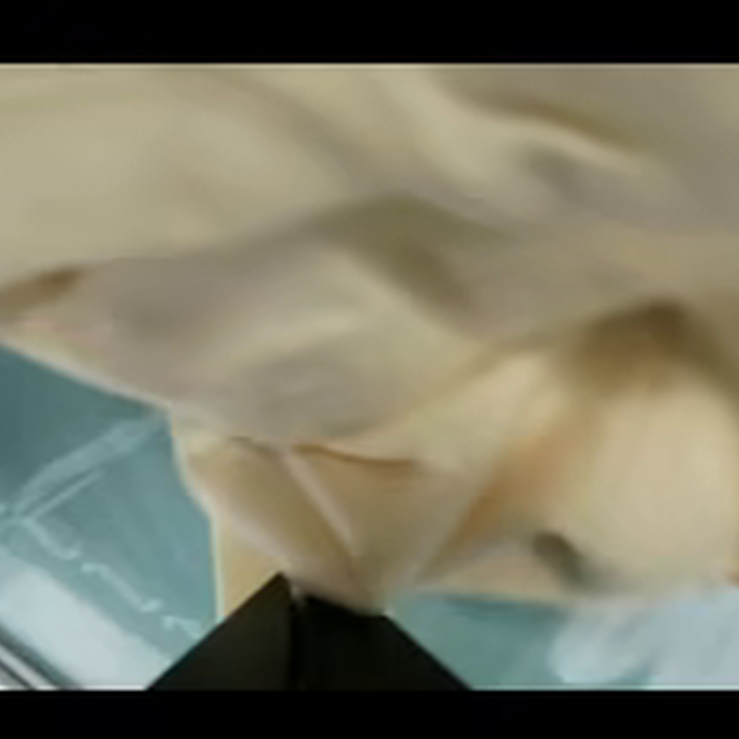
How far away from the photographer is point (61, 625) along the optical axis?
1.069 feet

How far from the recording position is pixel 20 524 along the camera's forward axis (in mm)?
313

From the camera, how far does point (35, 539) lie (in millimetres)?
311

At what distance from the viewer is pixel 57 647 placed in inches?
13.22

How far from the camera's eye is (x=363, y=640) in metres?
0.147

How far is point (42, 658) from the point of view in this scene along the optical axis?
1.149 ft

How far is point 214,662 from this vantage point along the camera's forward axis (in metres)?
0.133

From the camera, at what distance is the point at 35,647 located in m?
0.351
